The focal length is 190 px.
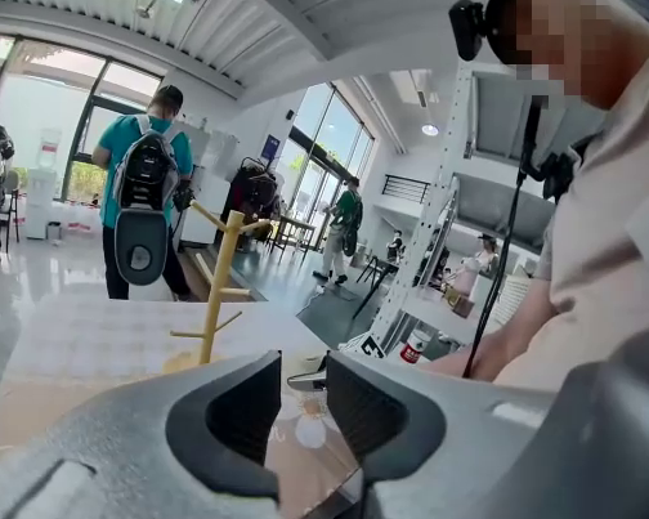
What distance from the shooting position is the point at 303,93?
327.9 cm

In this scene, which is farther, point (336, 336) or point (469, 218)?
point (336, 336)

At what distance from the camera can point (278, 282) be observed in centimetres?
250.5

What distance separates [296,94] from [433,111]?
10.965ft

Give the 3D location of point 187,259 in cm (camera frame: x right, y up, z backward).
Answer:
(-180.4, -0.2, -222.4)

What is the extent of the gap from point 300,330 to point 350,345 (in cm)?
33.0

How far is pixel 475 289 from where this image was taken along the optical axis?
58.2cm

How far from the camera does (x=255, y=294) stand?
76.71 inches

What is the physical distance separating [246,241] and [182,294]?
6.952ft

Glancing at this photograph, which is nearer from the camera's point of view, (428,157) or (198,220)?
(198,220)

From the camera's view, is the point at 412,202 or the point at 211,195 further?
the point at 412,202

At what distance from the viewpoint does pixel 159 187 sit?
893mm

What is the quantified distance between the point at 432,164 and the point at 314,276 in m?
4.555

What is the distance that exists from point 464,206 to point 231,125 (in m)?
3.387

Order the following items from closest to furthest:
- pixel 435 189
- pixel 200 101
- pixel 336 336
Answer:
pixel 435 189
pixel 336 336
pixel 200 101

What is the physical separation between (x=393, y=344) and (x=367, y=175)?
5.100 meters

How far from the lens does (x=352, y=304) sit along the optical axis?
269.8 cm

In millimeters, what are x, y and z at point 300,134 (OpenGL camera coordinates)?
(-498, 2776, -3852)

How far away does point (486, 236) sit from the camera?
89.7 cm

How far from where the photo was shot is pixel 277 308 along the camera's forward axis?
0.753 metres

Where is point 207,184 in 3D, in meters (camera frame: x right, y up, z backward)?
(-1.596, 1.039, -2.321)

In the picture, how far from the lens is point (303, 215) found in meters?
4.943

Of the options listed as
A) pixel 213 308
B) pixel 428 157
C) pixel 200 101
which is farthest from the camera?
pixel 428 157
